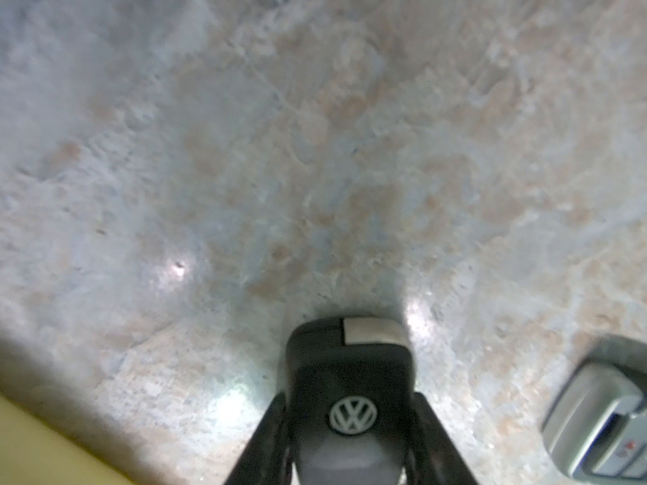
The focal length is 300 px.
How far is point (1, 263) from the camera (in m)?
0.071
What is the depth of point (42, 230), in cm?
6.8
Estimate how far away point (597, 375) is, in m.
0.094
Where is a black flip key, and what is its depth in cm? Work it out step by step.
Pixel: (350, 363)
Edges: (287, 408), (410, 407)
Size in the image = √((410 − 287)² + (408 − 407)²) = 123 px
Actual size ≈ 3.3 cm
Distance from the camera = focal length × actual size / size in the image = 300 × 3.3 / 123 = 8.0 cm
